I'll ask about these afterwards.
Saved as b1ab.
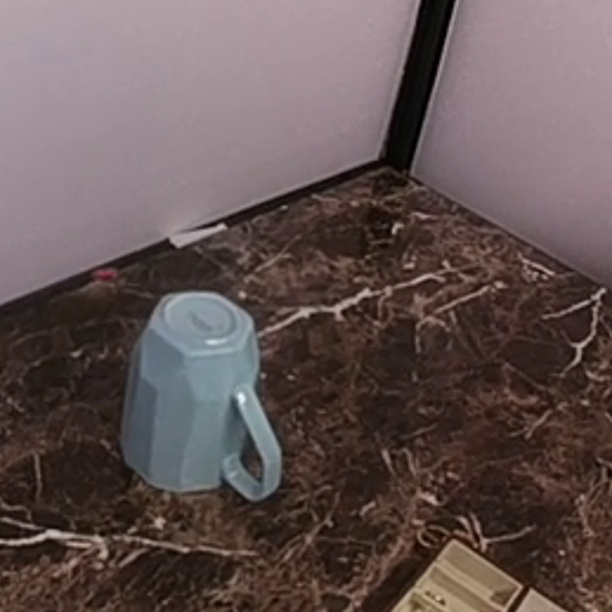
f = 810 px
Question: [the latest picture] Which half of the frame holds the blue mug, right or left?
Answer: Left.

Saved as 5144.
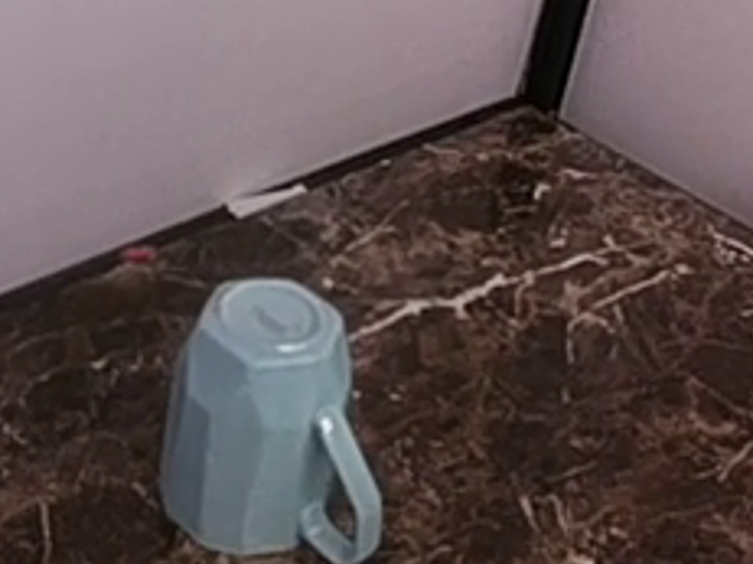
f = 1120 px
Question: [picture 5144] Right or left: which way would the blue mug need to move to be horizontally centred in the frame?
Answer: Right.

